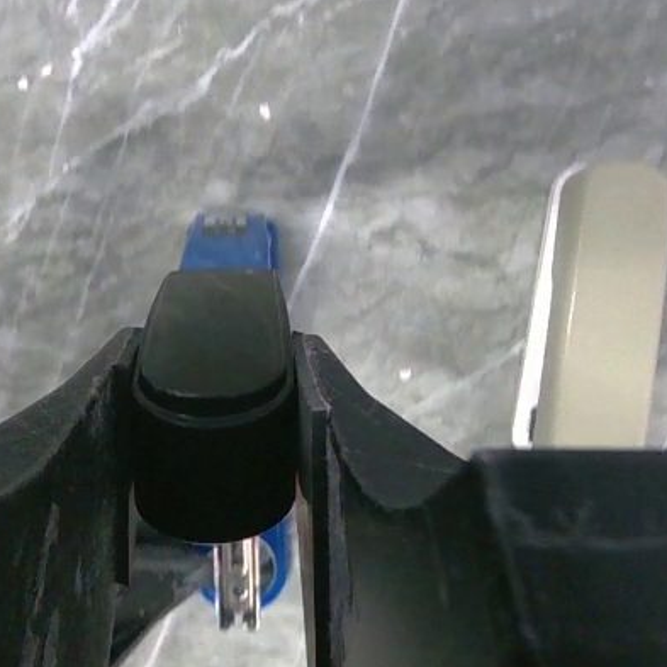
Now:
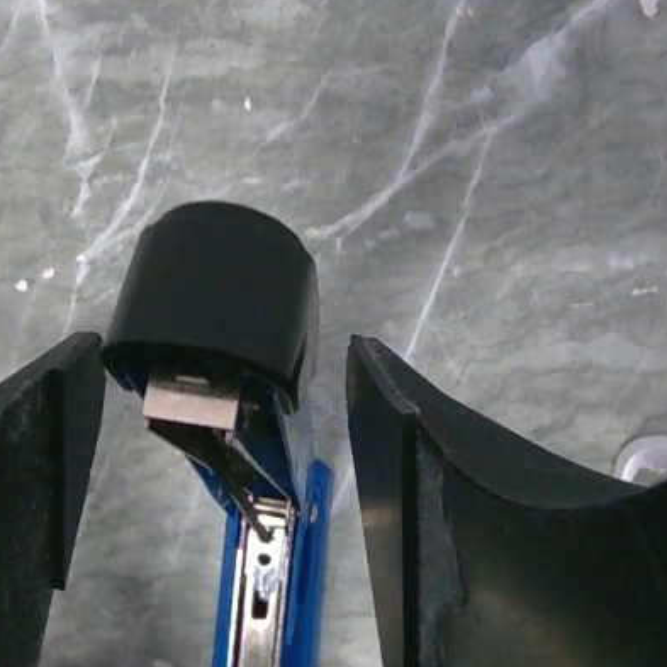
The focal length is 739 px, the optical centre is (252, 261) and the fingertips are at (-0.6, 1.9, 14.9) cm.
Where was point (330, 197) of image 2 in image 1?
out of view
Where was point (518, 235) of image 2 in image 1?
out of view
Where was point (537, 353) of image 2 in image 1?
[477, 101]
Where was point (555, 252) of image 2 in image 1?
[487, 7]
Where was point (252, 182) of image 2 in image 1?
out of view
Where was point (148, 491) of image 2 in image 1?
[141, 266]
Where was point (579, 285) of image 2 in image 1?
[509, 36]
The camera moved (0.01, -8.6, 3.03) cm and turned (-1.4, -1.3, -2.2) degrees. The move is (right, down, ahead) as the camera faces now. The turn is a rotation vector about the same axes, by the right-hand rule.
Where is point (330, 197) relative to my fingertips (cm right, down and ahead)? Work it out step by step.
Match in image 1: out of view, so can't triangulate
Estimated depth ~ 22.5 cm
Right of the camera = (x - centre x) * depth / focal length = (330 - 252) * 22.5 / 739 = 2.4 cm
Down from the camera = (y - centre y) * depth / focal length = (197 - 261) * 22.5 / 739 = -1.9 cm
Offset = (right, down, depth) - fingertips = (2.4, -1.9, 22.5) - (-0.6, 1.9, 14.9) = (3.0, -3.8, 7.6) cm
Would the fingertips close on that exact spot? no
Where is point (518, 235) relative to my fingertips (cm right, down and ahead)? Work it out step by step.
Match in image 1: out of view, so can't triangulate
Estimated depth ~ 21.7 cm
Right of the camera = (x - centre x) * depth / focal length = (518 - 252) * 21.7 / 739 = 7.8 cm
Down from the camera = (y - centre y) * depth / focal length = (235 - 261) * 21.7 / 739 = -0.8 cm
Offset = (right, down, depth) - fingertips = (7.8, -0.8, 21.7) - (-0.6, 1.9, 14.9) = (8.4, -2.7, 6.8) cm
Would the fingertips close on that exact spot? no
